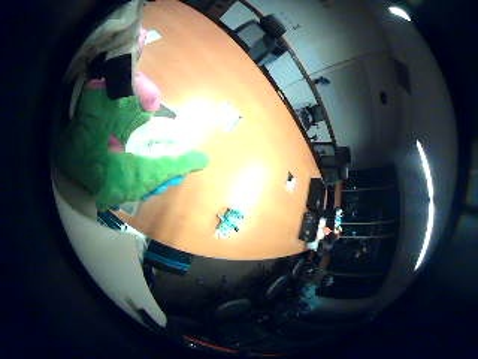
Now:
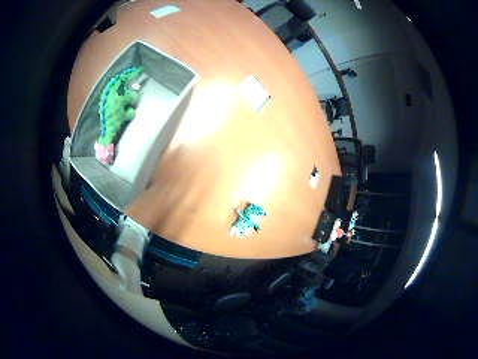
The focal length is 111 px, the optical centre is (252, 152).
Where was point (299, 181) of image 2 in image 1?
[276, 187]
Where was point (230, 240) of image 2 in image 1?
[216, 241]
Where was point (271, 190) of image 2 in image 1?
[248, 196]
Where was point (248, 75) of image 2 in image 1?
[221, 97]
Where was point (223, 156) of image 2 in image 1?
[203, 170]
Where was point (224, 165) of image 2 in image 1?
[205, 178]
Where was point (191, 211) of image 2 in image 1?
[181, 218]
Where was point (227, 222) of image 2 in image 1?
[212, 225]
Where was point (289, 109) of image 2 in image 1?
[259, 125]
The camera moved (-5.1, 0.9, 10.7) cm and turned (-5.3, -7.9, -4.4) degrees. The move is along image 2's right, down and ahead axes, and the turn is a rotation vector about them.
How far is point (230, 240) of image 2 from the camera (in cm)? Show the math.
Same point in image 1: (216, 241)
Lens distortion: too large to triangulate
Depth by eye ≈ 40.9 cm
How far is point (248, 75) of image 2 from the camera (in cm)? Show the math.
Same point in image 1: (221, 97)
Lens distortion: too large to triangulate
Depth by eye ≈ 49.4 cm
